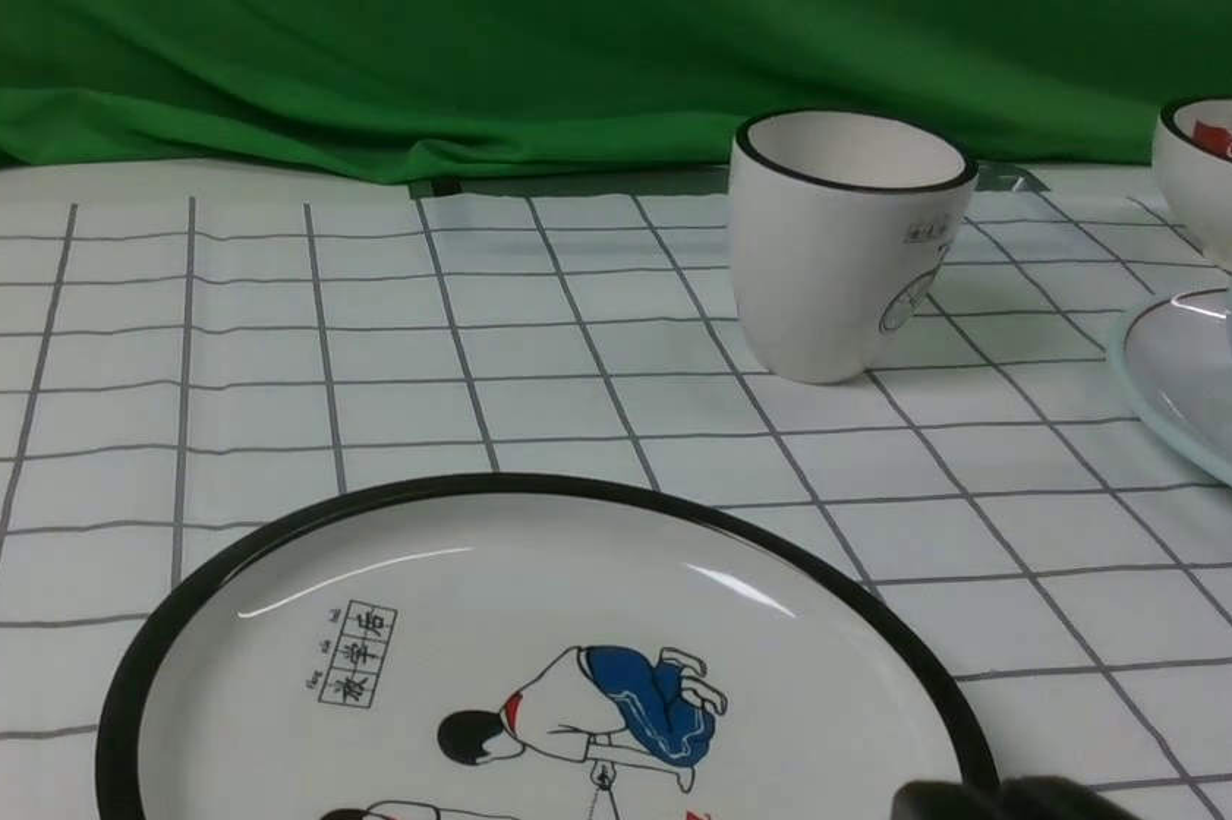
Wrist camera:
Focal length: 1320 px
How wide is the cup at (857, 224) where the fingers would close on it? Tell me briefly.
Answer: 0.069 meters, roughly.
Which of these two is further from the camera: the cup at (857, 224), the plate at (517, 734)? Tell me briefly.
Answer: That would be the cup.
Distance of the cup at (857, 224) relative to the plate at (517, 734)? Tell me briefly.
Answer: Roughly 0.209 meters.
